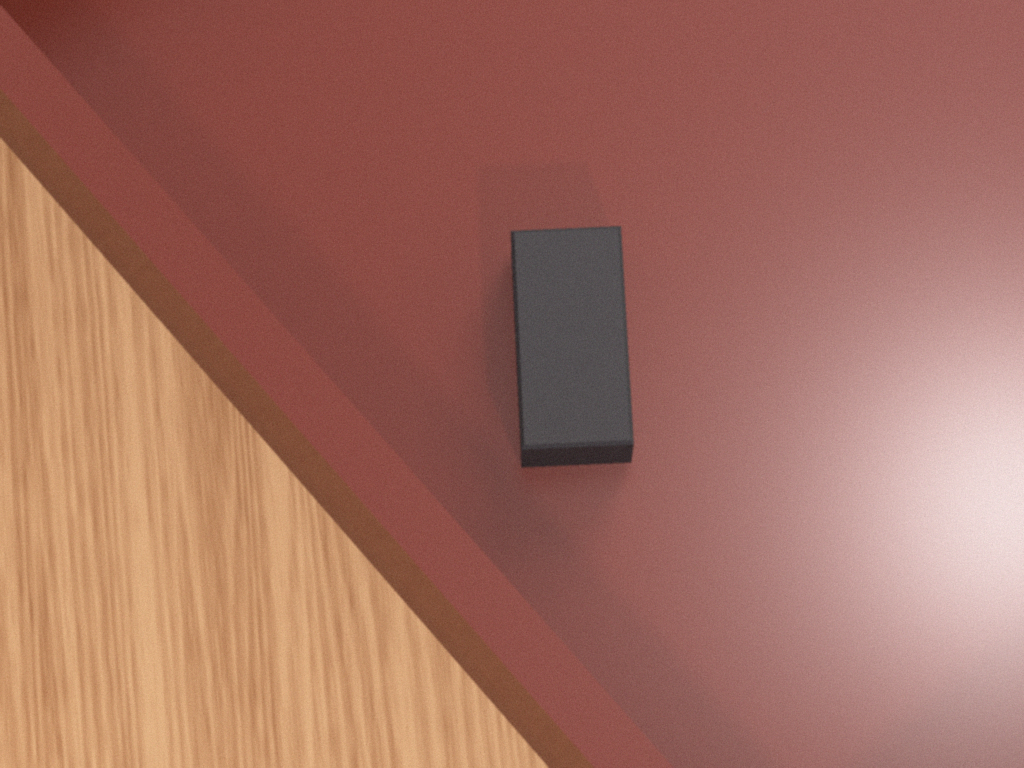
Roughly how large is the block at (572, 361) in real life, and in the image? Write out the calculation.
Real size ≈ 5.9 cm
Edges: (566, 228), (577, 464)
Apparent size = √((577 − 566)² + (464 − 228)²) = 236 px
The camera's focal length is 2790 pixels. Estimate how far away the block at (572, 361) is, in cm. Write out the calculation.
Depth = focal length × real size / apparent size = 2790 × 5.9 / 236 = 69.8 cm
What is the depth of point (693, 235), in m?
0.713
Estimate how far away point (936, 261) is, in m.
0.711
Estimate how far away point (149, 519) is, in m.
0.696
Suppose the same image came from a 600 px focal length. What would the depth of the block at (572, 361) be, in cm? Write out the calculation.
Depth = focal length × real size / apparent size = 600 × 5.9 / 236 = 15.0 cm
